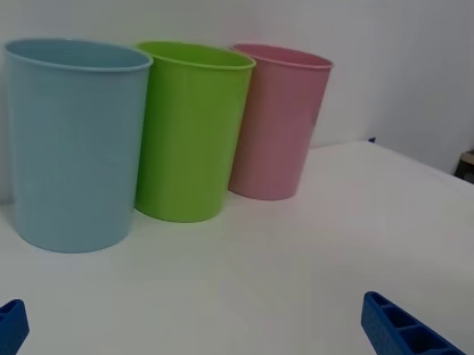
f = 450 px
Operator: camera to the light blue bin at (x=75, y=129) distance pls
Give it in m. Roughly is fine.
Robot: Measured from the camera, the light blue bin at (x=75, y=129) is 0.47 m away.
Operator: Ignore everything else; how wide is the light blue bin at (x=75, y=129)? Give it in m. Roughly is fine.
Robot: The width of the light blue bin at (x=75, y=129) is 0.15 m.
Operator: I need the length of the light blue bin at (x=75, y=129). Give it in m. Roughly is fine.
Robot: The real-world length of the light blue bin at (x=75, y=129) comes to approximately 0.27 m.
